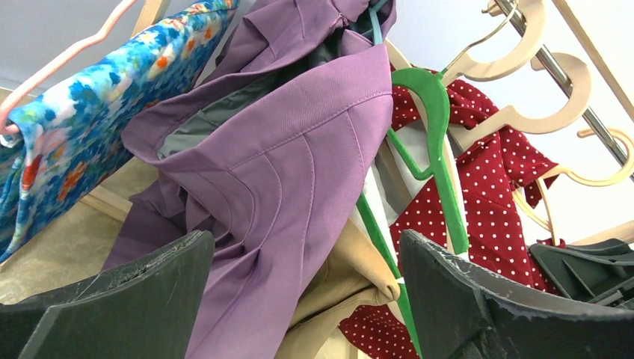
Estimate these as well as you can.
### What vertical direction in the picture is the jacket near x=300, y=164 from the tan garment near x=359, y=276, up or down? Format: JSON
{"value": "up"}

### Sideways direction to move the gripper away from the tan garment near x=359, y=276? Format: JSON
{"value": "left"}

